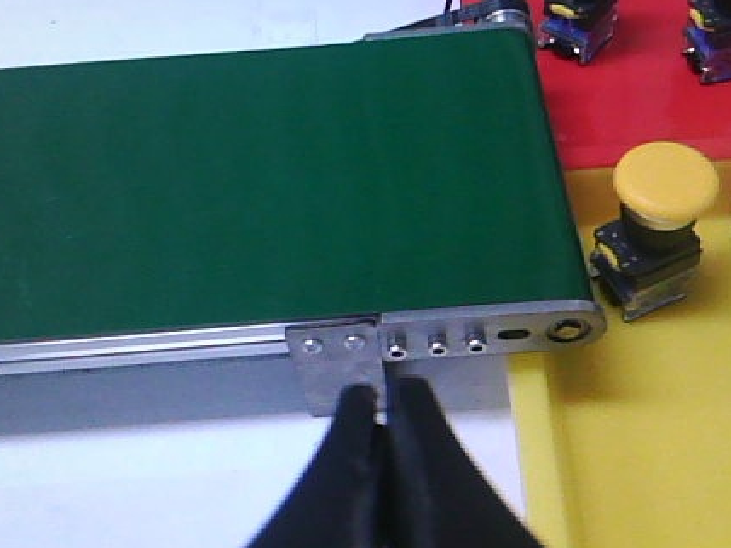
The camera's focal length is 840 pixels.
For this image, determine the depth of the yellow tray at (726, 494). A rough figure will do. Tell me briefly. The yellow tray at (726, 494) has a depth from the camera of 32 centimetres.
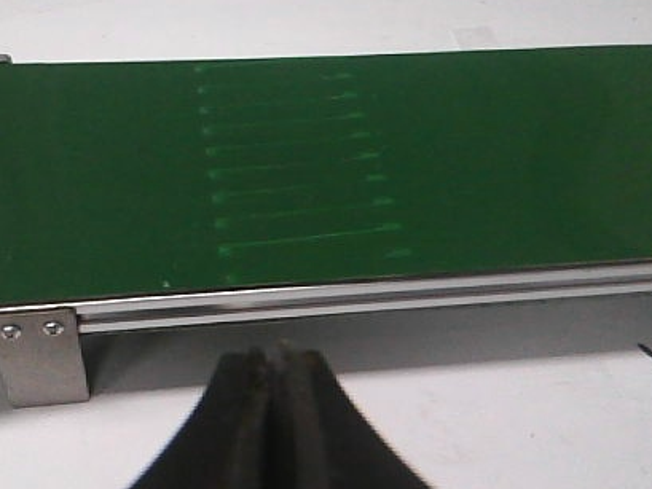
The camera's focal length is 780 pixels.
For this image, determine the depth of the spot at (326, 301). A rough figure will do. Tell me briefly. The spot at (326, 301) has a depth from the camera of 32 centimetres.
